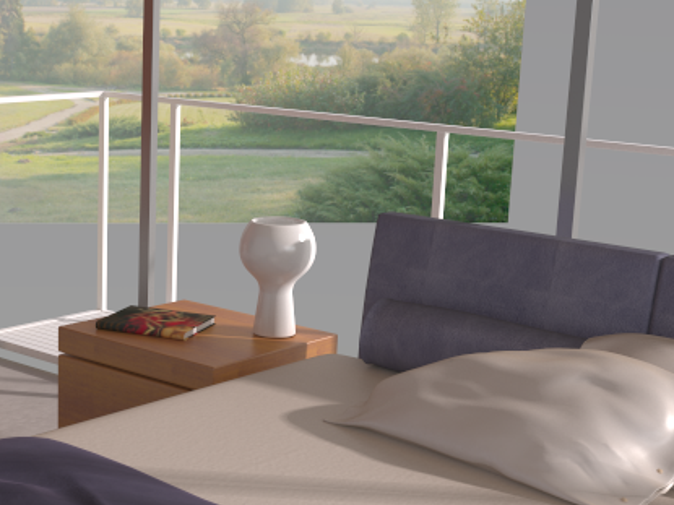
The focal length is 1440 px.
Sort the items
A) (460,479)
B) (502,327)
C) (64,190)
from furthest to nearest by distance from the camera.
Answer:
(64,190) > (502,327) > (460,479)

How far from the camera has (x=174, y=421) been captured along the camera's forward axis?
3.39m

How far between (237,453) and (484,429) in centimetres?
54

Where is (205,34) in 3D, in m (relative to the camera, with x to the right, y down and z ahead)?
(-2.08, -3.42, 22.79)

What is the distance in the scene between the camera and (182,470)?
3.05 meters

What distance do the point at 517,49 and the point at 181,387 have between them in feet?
67.7

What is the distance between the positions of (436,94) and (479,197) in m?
1.88

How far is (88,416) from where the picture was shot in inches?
166

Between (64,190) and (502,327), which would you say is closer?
(502,327)

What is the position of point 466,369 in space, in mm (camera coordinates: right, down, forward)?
(296, 271, 3372)

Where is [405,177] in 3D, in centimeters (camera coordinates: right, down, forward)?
(109, -121, 2402)

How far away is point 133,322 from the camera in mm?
4250

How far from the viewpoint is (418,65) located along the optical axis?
77.8 feet

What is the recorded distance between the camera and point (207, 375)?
3.91 m

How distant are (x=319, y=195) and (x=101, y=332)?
64.2 feet

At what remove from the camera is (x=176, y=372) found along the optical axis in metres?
3.98

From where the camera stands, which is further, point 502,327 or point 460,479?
point 502,327

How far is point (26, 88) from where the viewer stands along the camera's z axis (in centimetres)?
2227

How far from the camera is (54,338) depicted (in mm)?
6051

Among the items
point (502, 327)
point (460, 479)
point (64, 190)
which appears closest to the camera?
point (460, 479)

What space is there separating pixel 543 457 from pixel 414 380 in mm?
434

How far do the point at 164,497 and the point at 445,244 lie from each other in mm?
1420
